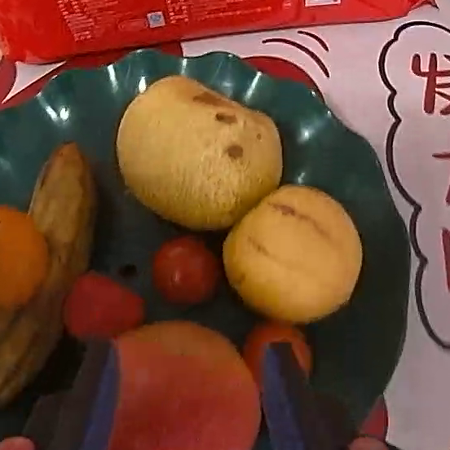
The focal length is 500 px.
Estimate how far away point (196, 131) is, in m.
0.185
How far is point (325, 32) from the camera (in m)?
0.288
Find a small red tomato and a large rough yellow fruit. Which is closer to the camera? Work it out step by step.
Small red tomato: pixel (185, 269), depth: about 20.4 cm
Large rough yellow fruit: pixel (198, 159), depth: about 18.4 cm
Compare the depths: 18.4 < 20.4
Answer: large rough yellow fruit
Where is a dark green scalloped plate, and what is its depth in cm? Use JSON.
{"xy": [357, 342], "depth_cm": 18.6}
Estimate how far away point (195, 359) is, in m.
0.155
